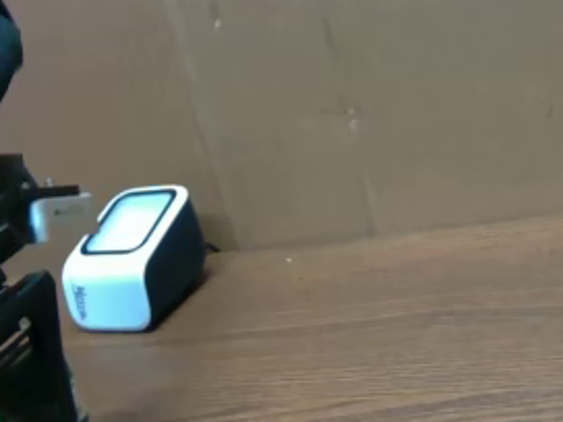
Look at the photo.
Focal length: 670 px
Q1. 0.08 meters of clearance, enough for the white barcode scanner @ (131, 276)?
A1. no

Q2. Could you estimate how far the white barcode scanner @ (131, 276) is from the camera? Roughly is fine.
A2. 0.55 meters.

